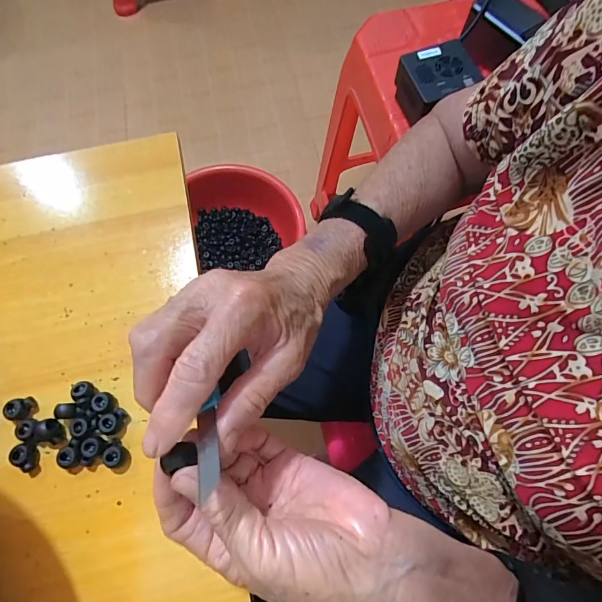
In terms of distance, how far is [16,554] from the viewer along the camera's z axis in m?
0.286

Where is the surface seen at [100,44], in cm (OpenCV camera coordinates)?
(-59.9, -76.5, 113.6)

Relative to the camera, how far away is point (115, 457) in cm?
30.1

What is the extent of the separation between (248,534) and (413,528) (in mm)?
91

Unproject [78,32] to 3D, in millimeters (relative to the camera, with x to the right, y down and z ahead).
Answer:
(-656, -792, 1124)

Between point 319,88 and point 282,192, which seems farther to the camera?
point 319,88

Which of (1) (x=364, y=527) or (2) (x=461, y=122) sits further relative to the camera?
(2) (x=461, y=122)

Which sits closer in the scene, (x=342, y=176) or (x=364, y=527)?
(x=364, y=527)

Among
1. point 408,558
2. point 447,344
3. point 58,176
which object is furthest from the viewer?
point 58,176

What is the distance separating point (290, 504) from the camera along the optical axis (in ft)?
0.734

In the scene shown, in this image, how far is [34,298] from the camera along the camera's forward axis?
357 mm

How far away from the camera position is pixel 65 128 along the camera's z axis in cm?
103.9

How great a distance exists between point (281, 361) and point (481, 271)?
0.487ft

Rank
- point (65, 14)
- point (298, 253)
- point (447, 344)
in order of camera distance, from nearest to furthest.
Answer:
1. point (298, 253)
2. point (447, 344)
3. point (65, 14)

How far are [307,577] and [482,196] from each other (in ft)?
0.841

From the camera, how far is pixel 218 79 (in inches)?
44.38

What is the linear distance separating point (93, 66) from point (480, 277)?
131.2 centimetres

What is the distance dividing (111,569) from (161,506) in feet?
0.459

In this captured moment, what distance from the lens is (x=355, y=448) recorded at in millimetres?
482

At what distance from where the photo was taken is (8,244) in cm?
37.7

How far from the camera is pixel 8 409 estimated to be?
31.3cm

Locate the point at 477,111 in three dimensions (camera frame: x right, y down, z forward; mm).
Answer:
(128, -138, 277)

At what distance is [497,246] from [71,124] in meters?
1.180
